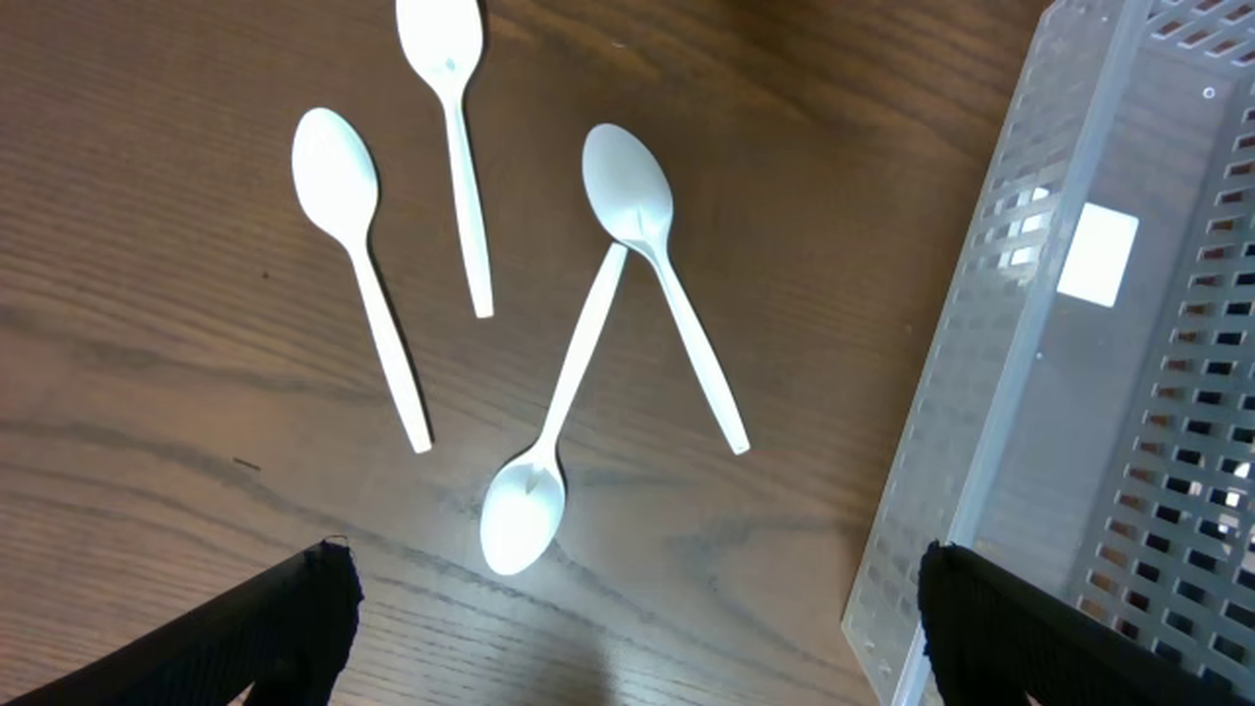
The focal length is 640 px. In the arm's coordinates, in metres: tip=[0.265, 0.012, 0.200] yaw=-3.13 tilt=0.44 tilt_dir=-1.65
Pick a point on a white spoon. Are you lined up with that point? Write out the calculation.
White spoon: pixel (334, 169)
Where the gripper would land: (612, 414)
Gap right in the picture ~ -0.130 m
Gap up in the picture ~ 0.114 m
Picture right, in the arm's axes = (cos(yaw), sin(yaw)) = (cos(-3.13), sin(-3.13)) = (-1.000, -0.012)
Picture up, in the arm's axes = (-sin(yaw), cos(yaw)) = (0.012, -1.000)
Move = gap right * picture right + gap up * picture up = -0.130 * (-1.000, -0.012) + 0.114 * (0.012, -1.000) = (0.131, -0.112) m
Target = tip + move = (0.265, 0.012) + (0.131, -0.112) = (0.396, -0.100) m
Length of the move = sqrt(0.131**2 + (-0.112)**2) = 0.172 m
Lined up (within 0.02 m)? 0.172 >= 0.02, so no
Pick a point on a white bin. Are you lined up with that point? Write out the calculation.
White bin: pixel (1073, 459)
Where the gripper would land: (612, 414)
Gap right in the picture ~ 0.226 m
Gap up in the picture ~ -0.022 m
Picture right, in the arm's axes = (cos(yaw), sin(yaw)) = (cos(-3.13), sin(-3.13)) = (-1.000, -0.012)
Picture up, in the arm's axes = (-sin(yaw), cos(yaw)) = (0.012, -1.000)
Move = gap right * picture right + gap up * picture up = 0.226 * (-1.000, -0.012) + (-0.022) * (0.012, -1.000) = (-0.226, 0.019) m
Target = tip + move = (0.265, 0.012) + (-0.226, 0.019) = (0.039, 0.031) m
Length of the move = sqrt((-0.226)**2 + 0.019**2) = 0.227 m
Lined up (within 0.02 m)? 0.227 >= 0.02, so no
